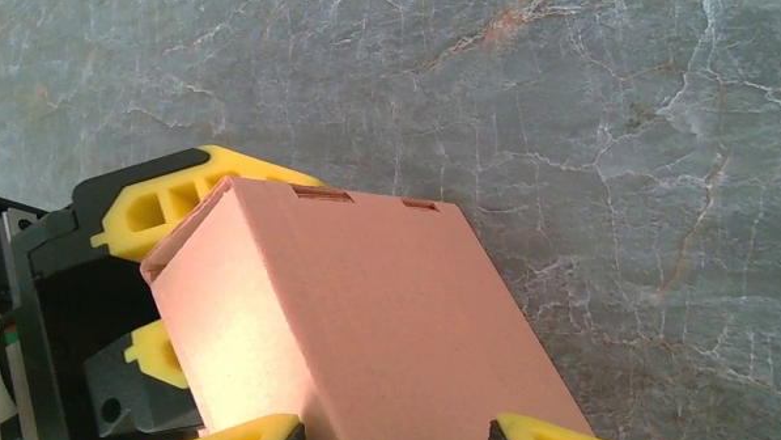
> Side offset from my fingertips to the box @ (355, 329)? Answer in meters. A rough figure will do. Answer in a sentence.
The arm's lateral step to align the jaws with the box @ (355, 329) is 0.01 m left.
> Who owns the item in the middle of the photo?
Can't tell from the photo.
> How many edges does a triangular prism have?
A triangular prism has nine edges.
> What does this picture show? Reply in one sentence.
It shows a plain cardboard box beside a black and yellow device on a grey veined surface, with yellow gripper tips at the bottom edge.
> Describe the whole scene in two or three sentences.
A plain closed cardboard box sits tilted in view on a grey, stone-like surface with pale veins and some rusty marks. To its left is a black device with yellow ribbed parts, partly hidden by the box. Two yellow gripper tips poke in at the bottom edge.
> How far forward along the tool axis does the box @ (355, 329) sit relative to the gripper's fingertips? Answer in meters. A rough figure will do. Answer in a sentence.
To be level with the box @ (355, 329), the gripper must still advance 0.02 m.
